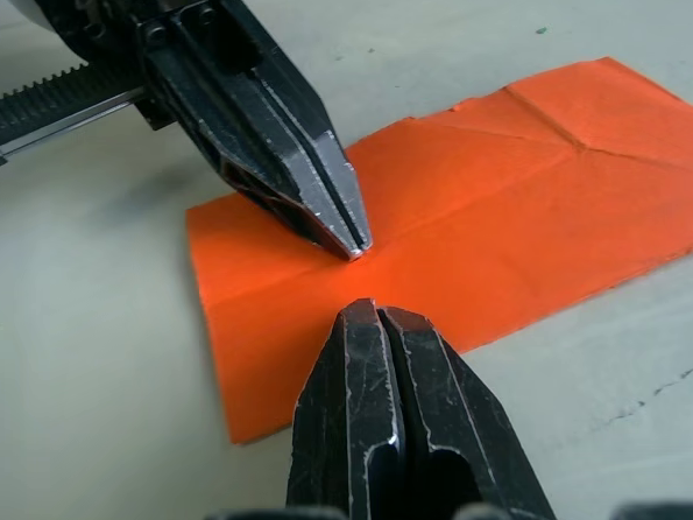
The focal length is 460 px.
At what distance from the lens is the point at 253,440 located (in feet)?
0.316

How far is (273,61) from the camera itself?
0.373 ft

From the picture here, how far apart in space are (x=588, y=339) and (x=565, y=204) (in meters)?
0.038

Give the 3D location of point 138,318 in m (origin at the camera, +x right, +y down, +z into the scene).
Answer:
(-0.055, 0.016, 0.120)

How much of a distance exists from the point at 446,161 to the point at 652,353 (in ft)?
0.237

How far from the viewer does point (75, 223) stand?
143 mm

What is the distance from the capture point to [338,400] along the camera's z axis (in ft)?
0.212

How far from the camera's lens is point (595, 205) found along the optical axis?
11.9 centimetres

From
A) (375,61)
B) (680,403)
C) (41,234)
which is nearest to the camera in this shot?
(680,403)

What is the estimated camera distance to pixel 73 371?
113 millimetres

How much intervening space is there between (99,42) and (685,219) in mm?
159

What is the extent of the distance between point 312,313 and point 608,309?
6.9 centimetres

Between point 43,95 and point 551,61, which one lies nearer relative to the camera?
point 43,95

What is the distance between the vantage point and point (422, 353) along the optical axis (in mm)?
72

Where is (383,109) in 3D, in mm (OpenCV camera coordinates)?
(13, -53, 160)

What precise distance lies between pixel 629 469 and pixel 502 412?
0.040 m

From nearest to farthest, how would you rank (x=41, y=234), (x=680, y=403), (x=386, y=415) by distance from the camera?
(x=386, y=415) → (x=680, y=403) → (x=41, y=234)

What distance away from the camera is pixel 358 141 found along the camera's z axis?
5.86 inches

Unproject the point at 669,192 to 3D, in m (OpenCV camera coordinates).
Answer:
(0.085, -0.018, 0.118)

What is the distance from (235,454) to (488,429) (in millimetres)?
57

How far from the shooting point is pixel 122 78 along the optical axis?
124 millimetres

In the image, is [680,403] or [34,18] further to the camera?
[34,18]

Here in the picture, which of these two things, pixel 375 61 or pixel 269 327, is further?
pixel 375 61
